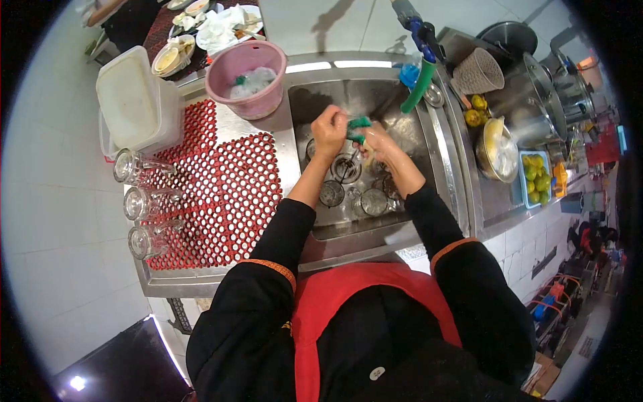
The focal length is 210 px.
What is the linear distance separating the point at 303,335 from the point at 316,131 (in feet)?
1.14

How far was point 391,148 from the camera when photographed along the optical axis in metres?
0.37

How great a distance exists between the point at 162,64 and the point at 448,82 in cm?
90.2

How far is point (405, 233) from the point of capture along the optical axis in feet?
1.57

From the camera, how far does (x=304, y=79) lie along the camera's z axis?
47.5cm

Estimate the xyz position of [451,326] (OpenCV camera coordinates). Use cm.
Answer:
(14.6, 13.5, 15.8)

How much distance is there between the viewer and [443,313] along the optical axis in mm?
174

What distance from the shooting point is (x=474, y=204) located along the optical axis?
0.46 meters

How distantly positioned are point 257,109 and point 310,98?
0.843 ft

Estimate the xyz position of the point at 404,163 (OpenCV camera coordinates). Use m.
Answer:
(0.165, -0.073, 0.361)

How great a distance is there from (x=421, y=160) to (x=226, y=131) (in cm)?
54.7

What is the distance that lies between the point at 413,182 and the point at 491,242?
5.694 feet

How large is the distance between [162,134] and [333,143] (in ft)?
1.24

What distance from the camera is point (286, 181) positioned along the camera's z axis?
46.8 centimetres

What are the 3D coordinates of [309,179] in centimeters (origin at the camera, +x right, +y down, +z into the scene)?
(-1.4, -4.2, 38.4)

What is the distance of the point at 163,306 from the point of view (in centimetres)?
123.8

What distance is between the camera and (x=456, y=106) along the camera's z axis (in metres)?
0.46

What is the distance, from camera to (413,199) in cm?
35.9
